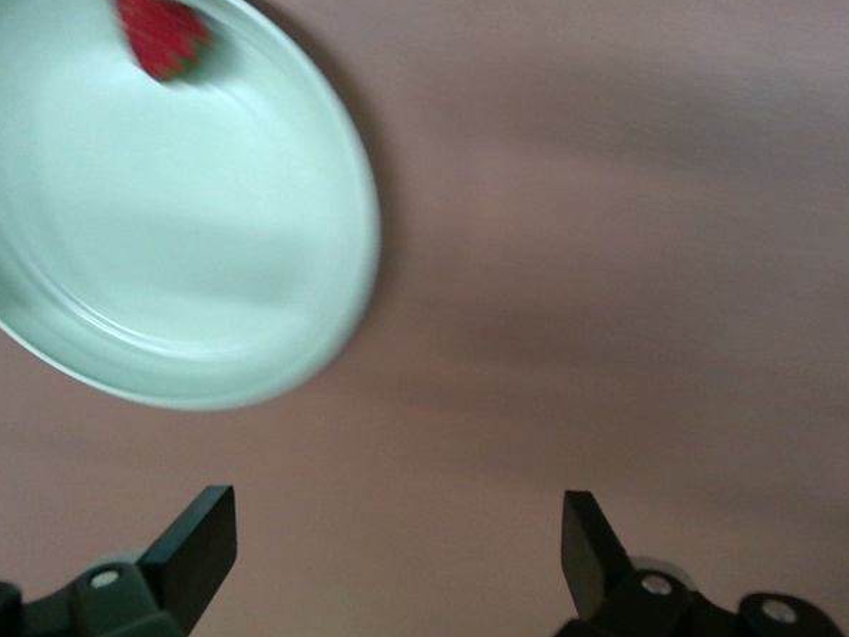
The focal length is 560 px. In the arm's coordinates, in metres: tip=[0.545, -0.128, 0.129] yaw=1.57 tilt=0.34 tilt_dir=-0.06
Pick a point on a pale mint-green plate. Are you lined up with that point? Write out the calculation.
Pale mint-green plate: at (177, 234)
Where the gripper would land: (419, 324)
Error right in the picture ≈ -0.114 m
Error up in the picture ≈ 0.051 m
Picture right, in the arm's axes = (cos(yaw), sin(yaw)) = (cos(1.57), sin(1.57)) = (0.001, 1.000)
Picture up, in the arm's axes = (-sin(yaw), cos(yaw)) = (-1.000, 0.001)
Move = error right × picture right + error up × picture up = -0.114 × (0.001, 1.000) + 0.051 × (-1.000, 0.001) = (-0.051, -0.114) m
Target = tip + move = (0.545, -0.128) + (-0.051, -0.114) = (0.494, -0.242) m
Distance to move = √((-0.051)² + (-0.114)²) = 0.125 m
Lined up (within 0.02 m)? 0.125 ≥ 0.02, so no
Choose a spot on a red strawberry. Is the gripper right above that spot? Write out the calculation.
Red strawberry: at (167, 36)
Where the gripper would land: (419, 324)
Error right in the picture ≈ -0.089 m
Error up in the picture ≈ 0.135 m
Picture right, in the arm's axes = (cos(yaw), sin(yaw)) = (cos(1.57), sin(1.57)) = (0.001, 1.000)
Picture up, in the arm's axes = (-sin(yaw), cos(yaw)) = (-1.000, 0.001)
Move = error right × picture right + error up × picture up = -0.089 × (0.001, 1.000) + 0.135 × (-1.000, 0.001) = (-0.135, -0.089) m
Target = tip + move = (0.545, -0.128) + (-0.135, -0.089) = (0.410, -0.217) m
Distance to move = √((-0.135)² + (-0.089)²) = 0.162 m
Lined up (within 0.02 m)? 0.162 ≥ 0.02, so no
